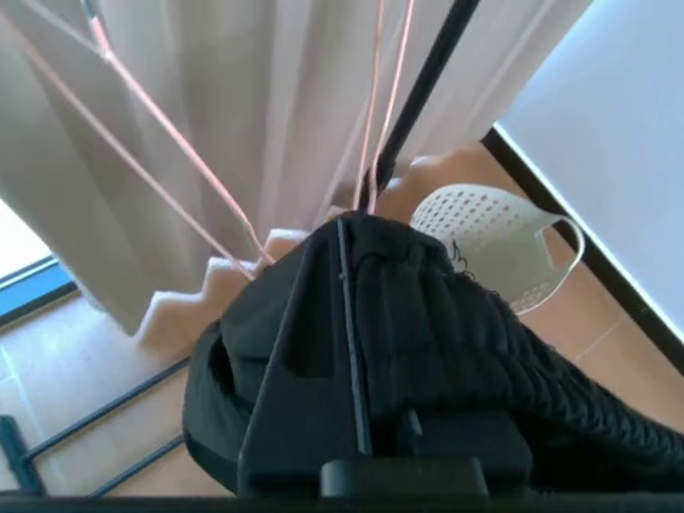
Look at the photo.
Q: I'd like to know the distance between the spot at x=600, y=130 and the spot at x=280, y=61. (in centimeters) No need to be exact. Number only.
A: 105
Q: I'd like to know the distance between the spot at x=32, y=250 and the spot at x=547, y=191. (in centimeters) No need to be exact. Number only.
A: 154
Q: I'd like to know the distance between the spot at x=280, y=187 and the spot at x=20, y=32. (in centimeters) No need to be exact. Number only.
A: 66
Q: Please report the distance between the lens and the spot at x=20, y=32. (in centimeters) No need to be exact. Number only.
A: 41
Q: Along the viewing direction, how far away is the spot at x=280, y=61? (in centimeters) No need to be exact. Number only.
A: 66
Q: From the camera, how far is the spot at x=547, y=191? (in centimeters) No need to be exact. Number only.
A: 156
